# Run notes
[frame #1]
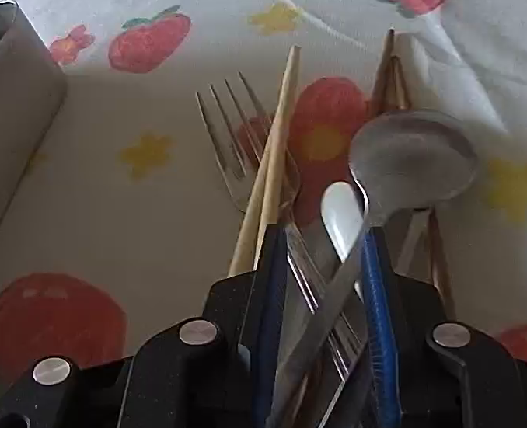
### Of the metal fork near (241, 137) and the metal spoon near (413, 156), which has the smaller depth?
the metal spoon

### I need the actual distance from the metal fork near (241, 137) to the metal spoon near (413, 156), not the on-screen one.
7.1 cm

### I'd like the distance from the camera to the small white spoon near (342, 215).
14.9 cm

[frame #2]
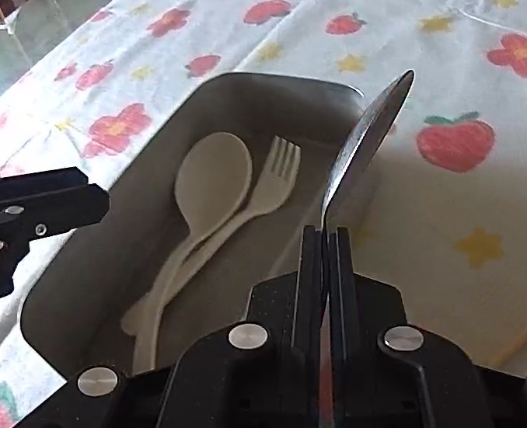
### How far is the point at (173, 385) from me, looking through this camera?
7.4 cm

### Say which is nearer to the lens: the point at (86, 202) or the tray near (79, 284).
the point at (86, 202)

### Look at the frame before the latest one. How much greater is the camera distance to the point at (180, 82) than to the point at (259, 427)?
14.1 cm

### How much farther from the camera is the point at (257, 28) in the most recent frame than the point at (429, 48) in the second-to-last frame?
25.1 cm

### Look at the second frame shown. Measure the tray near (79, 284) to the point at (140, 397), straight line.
19.2 cm

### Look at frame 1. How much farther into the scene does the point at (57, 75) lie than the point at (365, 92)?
4.3 cm

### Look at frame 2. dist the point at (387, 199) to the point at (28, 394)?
24.8 cm

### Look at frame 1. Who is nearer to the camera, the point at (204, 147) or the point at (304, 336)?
the point at (304, 336)

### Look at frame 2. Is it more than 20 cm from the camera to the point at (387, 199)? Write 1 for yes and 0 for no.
1

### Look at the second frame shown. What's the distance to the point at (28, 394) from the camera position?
25.6 cm

